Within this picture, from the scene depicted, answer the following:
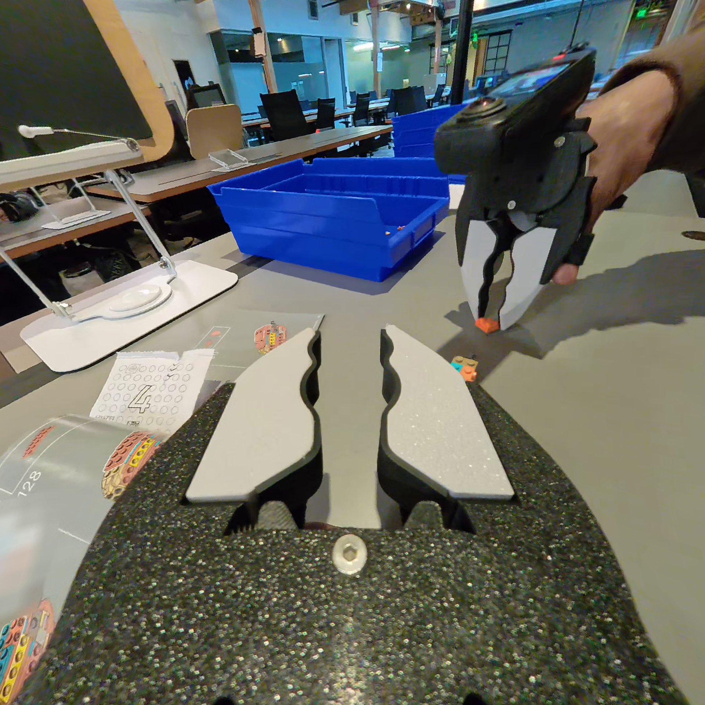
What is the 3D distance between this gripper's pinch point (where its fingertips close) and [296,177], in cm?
52.1

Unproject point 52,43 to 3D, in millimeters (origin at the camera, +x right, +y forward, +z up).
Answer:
(-310, 306, 319)

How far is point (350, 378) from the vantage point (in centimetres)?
25.6

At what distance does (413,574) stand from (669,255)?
0.51m

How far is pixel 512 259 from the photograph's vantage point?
23.8 cm

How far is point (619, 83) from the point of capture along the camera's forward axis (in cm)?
22.1

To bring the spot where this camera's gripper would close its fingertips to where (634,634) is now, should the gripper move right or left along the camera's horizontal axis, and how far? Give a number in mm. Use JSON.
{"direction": "right", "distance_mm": 43}

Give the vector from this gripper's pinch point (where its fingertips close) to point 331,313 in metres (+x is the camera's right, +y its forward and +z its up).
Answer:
(-0.022, 0.190, 0.034)

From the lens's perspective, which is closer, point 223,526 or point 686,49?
point 223,526

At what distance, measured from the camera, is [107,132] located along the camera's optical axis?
34.5 cm

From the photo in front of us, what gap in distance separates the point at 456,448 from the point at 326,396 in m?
0.18

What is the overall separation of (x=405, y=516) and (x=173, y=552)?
14.2 centimetres

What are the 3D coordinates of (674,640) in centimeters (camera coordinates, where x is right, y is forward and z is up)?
(13.5, 12.4, -12.1)

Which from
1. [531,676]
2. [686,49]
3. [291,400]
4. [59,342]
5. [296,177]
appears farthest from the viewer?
[296,177]

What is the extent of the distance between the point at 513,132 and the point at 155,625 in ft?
0.69

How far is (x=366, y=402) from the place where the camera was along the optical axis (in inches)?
9.24

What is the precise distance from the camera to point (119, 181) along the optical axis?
37.6cm

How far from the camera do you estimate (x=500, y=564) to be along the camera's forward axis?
4.8cm

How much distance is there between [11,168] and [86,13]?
198 millimetres

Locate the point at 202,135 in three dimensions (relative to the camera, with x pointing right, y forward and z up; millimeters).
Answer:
(-805, 1591, 1166)

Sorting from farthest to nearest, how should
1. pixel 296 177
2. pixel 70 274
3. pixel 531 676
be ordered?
pixel 70 274 > pixel 296 177 > pixel 531 676

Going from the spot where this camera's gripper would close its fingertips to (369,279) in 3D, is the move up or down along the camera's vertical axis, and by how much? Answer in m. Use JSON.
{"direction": "up", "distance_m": 0.085}

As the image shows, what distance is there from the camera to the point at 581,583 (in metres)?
0.05

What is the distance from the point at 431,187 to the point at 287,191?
0.26 metres

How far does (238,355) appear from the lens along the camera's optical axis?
289 mm

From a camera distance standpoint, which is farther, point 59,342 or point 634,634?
point 59,342

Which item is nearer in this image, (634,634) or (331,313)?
(634,634)
